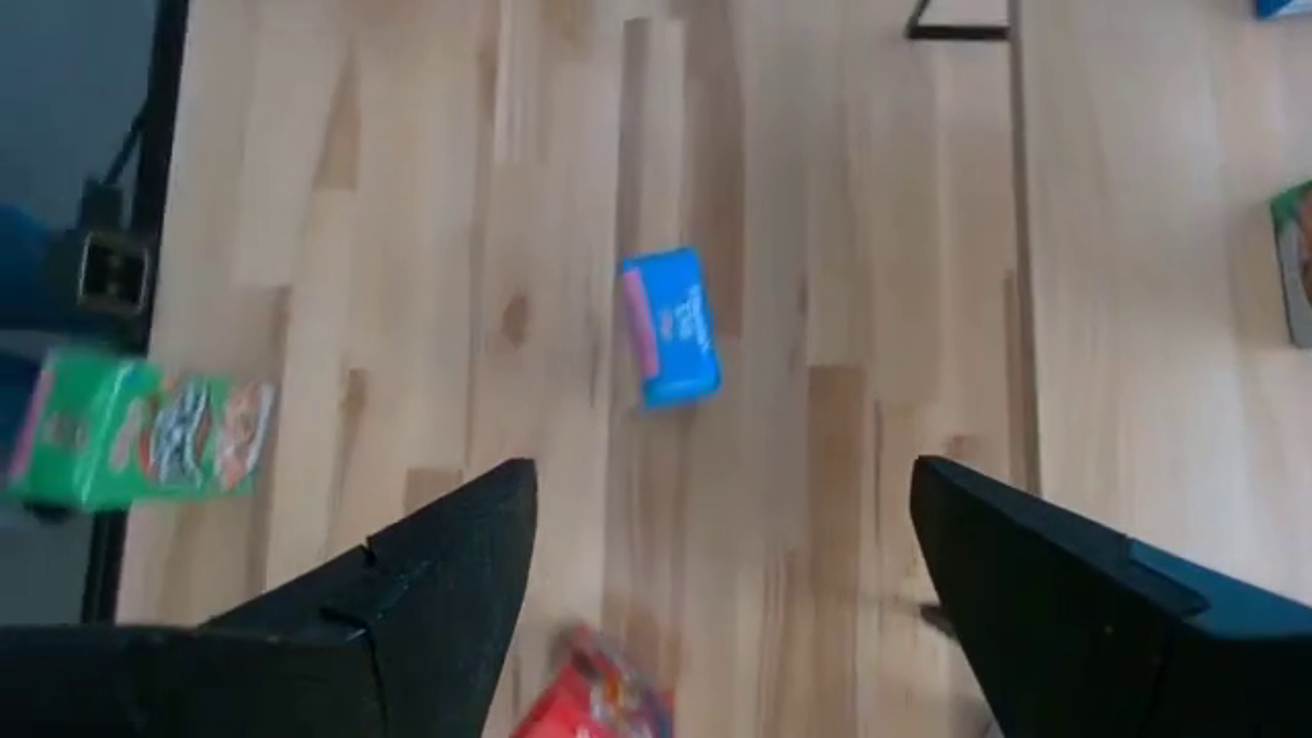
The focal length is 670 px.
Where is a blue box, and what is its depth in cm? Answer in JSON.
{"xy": [669, 324], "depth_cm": 32.2}
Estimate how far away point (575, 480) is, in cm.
43.9
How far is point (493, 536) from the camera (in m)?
0.086
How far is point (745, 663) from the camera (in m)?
0.425
